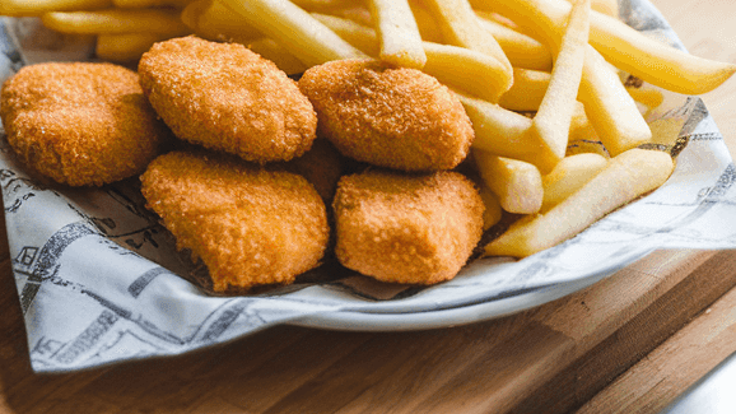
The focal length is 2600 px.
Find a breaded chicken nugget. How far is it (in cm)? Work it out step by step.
Location: (238, 217)
Edge pixels: (143, 177), (322, 252)
Size in pixels = sqrt((322 - 143)^2 + (252 - 177)^2) = 194 px
Actual size ≈ 5.0 cm
Distance from the camera = focal length * actual size / size in pixels = 2600 * 5.0 / 194 = 67.0 cm
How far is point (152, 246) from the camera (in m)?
0.685
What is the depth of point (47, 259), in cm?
67.4
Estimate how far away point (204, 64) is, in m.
0.698
